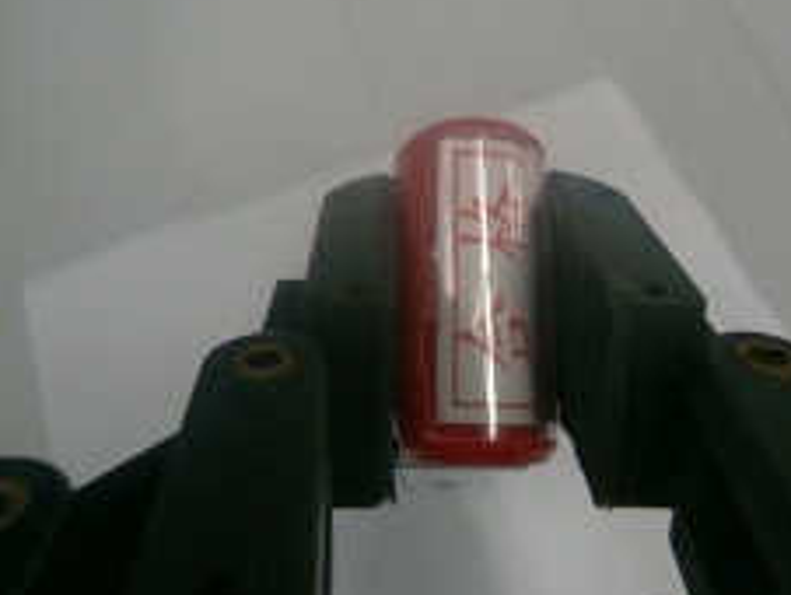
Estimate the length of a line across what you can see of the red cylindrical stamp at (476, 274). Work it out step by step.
Physical size ≈ 4.1 cm
Opposite edges: (476, 120), (476, 463)
Apparent size = 463 − 120 = 343 px
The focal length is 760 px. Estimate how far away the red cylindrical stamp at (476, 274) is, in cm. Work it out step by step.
Depth = focal length × physical size ÷ apparent size = 760 × 4.1 ÷ 343 = 9.1 cm
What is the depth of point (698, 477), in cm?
7.0
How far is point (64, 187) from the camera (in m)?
0.179
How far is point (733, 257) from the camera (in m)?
0.166
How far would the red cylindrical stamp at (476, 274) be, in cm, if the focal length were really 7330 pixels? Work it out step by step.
Depth = focal length × physical size ÷ apparent size = 7330 × 4.1 ÷ 343 = 87.6 cm
